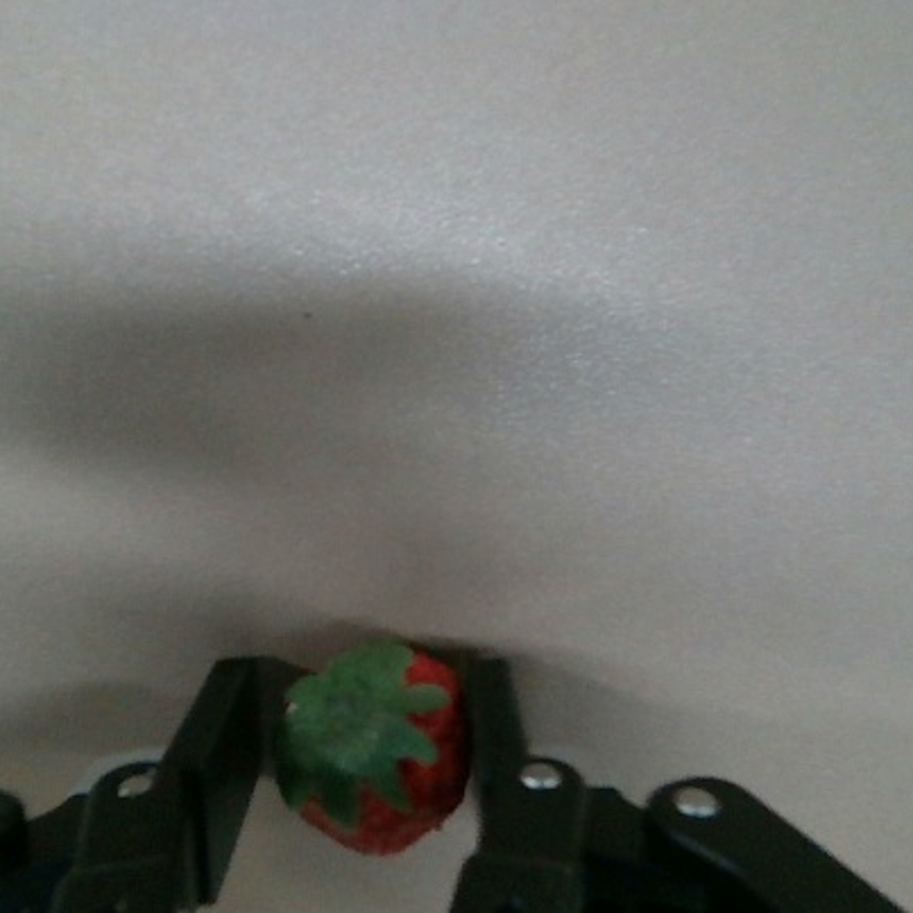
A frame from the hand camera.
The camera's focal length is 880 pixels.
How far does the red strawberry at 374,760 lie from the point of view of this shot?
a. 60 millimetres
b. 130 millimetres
b
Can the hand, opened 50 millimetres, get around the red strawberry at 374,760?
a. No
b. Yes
b
